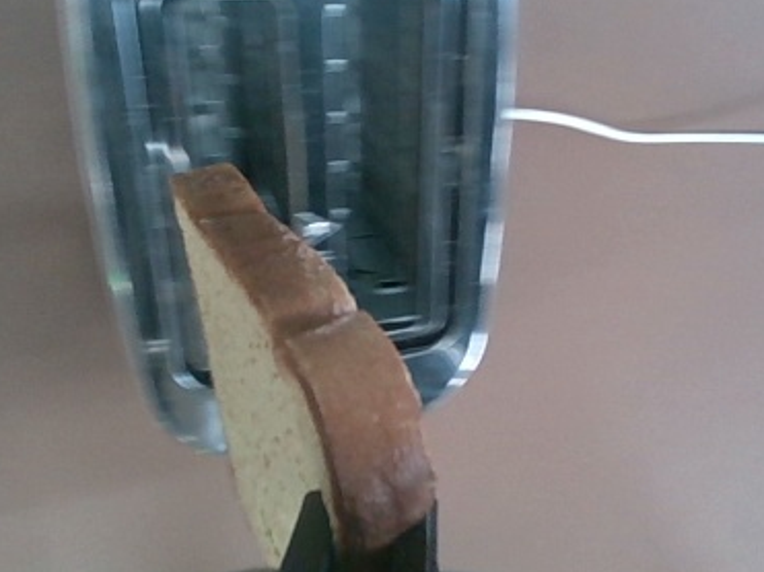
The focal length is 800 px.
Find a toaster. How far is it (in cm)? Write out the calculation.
Position in the image: (289, 64)
Edges: (79, 129), (509, 113)
Apparent size = sqrt((509 - 79)**2 + (129 - 113)**2) = 430 px
Real size ~ 15.7 cm
Depth = focal length * real size / apparent size = 800 * 15.7 / 430 = 29.2 cm
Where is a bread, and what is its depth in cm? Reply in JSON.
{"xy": [303, 394], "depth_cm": 14.8}
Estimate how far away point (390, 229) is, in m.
0.368
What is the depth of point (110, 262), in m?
0.292
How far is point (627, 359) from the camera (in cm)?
65.5
